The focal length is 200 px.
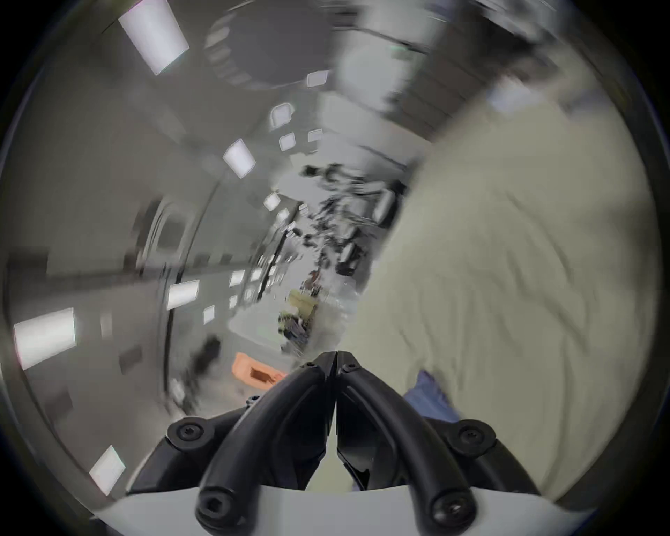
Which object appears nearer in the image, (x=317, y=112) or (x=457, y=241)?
(x=457, y=241)

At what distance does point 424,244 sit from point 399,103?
0.93 meters

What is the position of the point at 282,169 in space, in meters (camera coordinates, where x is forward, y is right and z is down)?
(6.019, -1.800, -3.358)

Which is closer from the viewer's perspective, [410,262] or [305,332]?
[410,262]

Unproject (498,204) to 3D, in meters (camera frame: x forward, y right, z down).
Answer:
(0.309, 0.342, -0.135)

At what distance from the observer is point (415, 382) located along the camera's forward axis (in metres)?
0.37

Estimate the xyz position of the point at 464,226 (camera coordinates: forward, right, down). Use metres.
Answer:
(0.413, 0.318, -0.105)

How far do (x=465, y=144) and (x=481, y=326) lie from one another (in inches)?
23.56

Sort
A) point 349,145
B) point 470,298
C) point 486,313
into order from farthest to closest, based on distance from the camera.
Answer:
point 349,145 → point 470,298 → point 486,313

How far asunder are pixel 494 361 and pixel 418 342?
0.720 ft

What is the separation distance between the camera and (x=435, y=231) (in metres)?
0.55

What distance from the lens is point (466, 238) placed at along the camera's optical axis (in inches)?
15.45

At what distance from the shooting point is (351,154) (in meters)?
3.66

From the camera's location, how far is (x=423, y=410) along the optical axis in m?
0.30

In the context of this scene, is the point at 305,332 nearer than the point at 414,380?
No

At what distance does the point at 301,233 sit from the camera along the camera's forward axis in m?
4.14

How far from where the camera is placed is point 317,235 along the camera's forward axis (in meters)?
4.11

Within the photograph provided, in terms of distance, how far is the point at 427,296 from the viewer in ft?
1.55

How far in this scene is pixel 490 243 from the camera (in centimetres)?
31.1

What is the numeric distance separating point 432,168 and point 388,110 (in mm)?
616

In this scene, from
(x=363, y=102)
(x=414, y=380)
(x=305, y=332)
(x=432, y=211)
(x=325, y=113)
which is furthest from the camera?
(x=305, y=332)

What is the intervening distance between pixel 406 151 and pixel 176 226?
13.766ft

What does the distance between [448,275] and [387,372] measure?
12.47 inches
